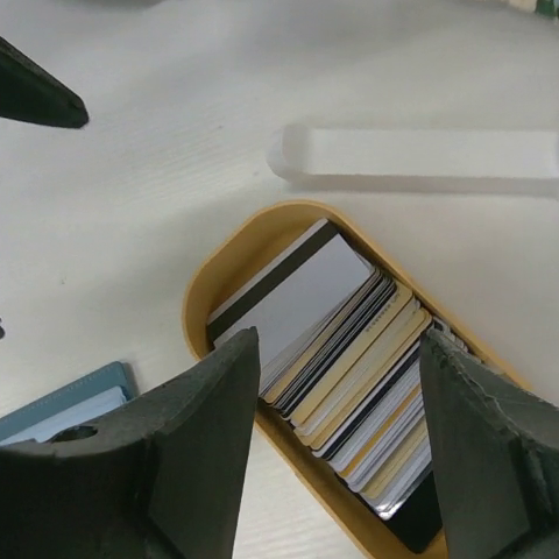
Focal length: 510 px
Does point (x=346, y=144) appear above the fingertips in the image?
Yes.
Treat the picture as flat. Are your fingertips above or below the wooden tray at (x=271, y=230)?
Below.
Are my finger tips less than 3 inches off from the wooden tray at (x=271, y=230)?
No.
